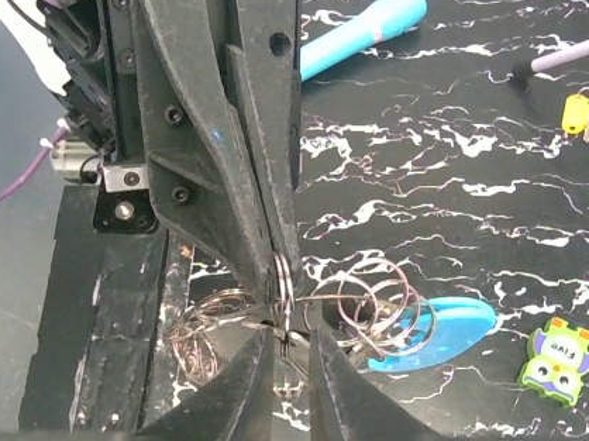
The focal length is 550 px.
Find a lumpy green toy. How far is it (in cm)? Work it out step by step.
Position in the image: (560, 361)
Opposite edges: (542, 397), (571, 329)
Span in the image = √((571 − 542)² + (397 − 329)²) = 74 px
True span ≈ 6.6 cm
Depth = focal length × true span ÷ span in the image = 550 × 6.6 ÷ 74 = 49.1 cm
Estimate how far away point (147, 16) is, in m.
0.166
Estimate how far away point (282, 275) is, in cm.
15.8
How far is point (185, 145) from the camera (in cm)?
19.8
